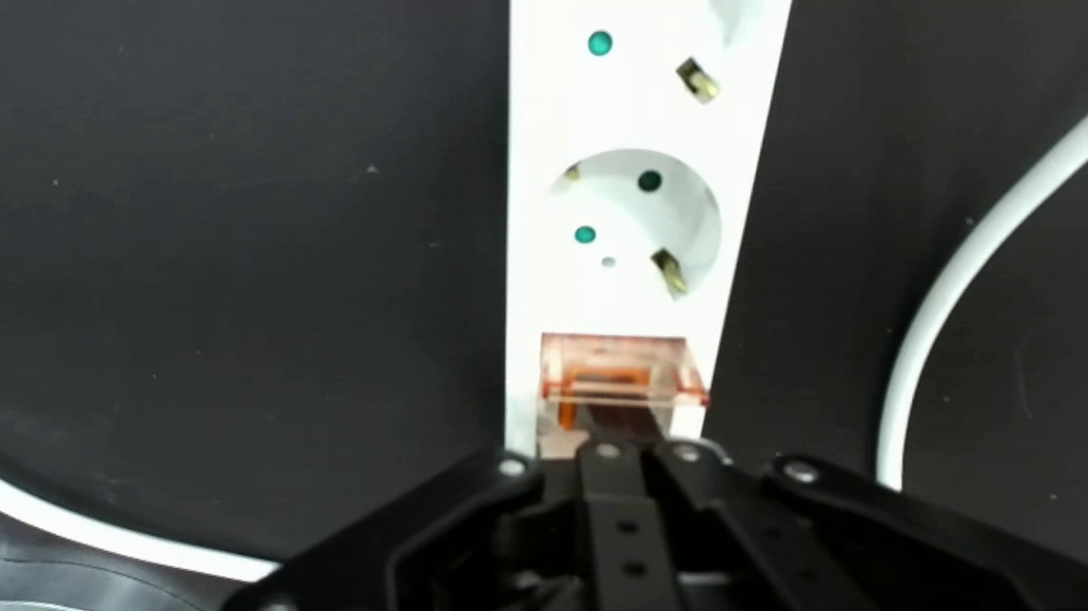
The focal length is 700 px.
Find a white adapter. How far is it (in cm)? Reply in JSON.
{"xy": [595, 334], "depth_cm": 17.0}
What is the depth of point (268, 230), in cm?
19.5
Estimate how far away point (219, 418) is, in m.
0.234
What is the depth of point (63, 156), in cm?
18.9
